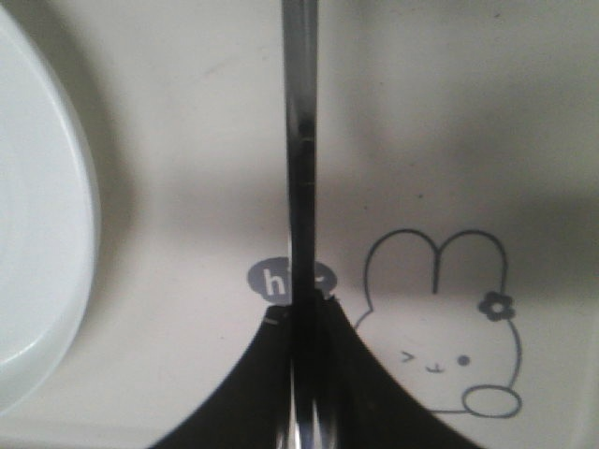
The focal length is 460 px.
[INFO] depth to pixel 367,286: 16.3 cm
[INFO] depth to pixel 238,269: 16.5 cm
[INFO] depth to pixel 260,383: 7.9 cm
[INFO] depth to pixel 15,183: 16.0 cm
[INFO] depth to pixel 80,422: 18.8 cm
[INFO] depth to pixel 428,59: 14.4 cm
